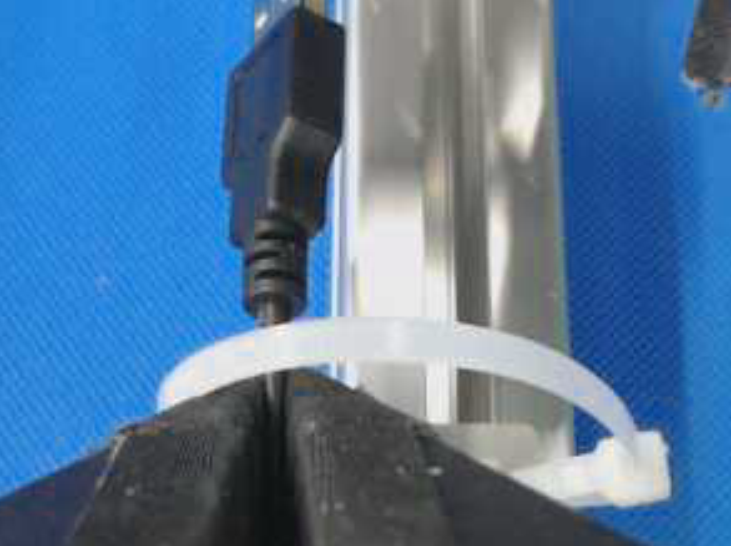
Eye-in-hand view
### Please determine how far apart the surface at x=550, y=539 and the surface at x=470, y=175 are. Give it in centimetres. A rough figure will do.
About 12 centimetres apart.

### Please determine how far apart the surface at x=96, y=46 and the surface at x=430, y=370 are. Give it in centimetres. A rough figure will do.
About 9 centimetres apart.

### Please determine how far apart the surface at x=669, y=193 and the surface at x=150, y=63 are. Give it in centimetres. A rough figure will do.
About 8 centimetres apart.

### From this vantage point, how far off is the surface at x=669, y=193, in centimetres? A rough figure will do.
Somewhere near 25 centimetres.

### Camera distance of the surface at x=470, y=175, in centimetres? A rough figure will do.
Somewhere near 22 centimetres.

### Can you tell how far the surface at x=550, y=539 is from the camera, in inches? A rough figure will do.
Close to 4 inches.

